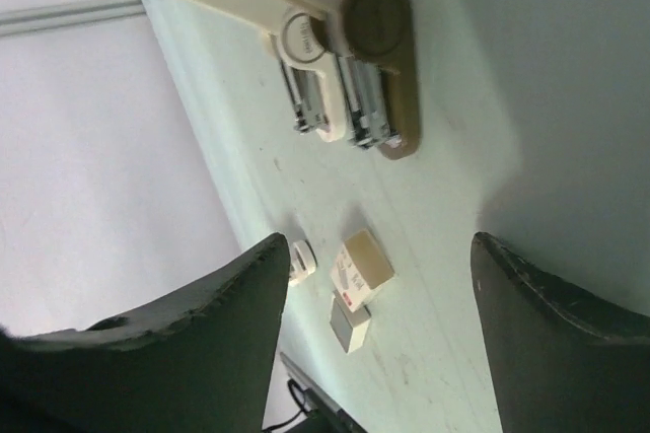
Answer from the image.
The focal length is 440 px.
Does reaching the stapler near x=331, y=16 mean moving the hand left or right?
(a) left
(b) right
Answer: a
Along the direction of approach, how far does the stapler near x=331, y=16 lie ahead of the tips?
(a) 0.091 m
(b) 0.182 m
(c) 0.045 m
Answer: c
